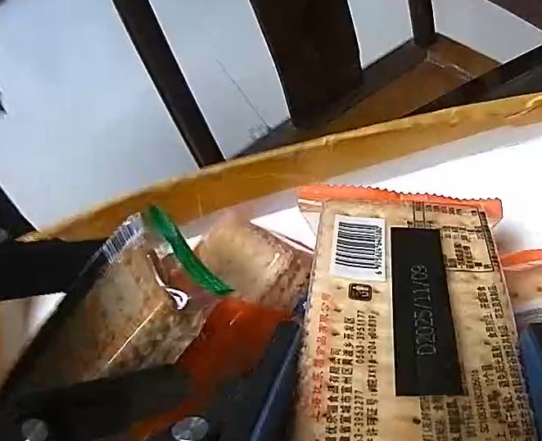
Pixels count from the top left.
point-to-point distance the surface at x=104, y=11–the surface at x=230, y=141 = 1.5 metres
shallower of the surface at x=453, y=48 and the surface at x=104, y=11 = The surface at x=453, y=48
lens-to-surface at x=78, y=77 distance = 2.0 metres
the surface at x=64, y=2 distance from viewpoint = 2.7 metres
point-to-point distance the surface at x=453, y=48–the surface at x=64, y=2 = 2.8 metres
how much farther the surface at x=230, y=141 is than the surface at x=76, y=288 = 1.3 metres
true distance the surface at x=78, y=77 to the surface at x=368, y=204 = 2.1 metres
